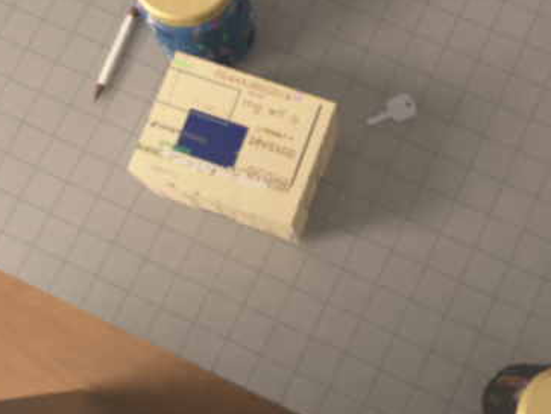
the pencil at (116,50) to the surface at (407,291) dist (inches):
12.7
est. distance the key at (396,109) to the box at (236,146) (inches):
6.0
foreground pick, the box at (236,146) vs the surface at (280,67):
box at (236,146)
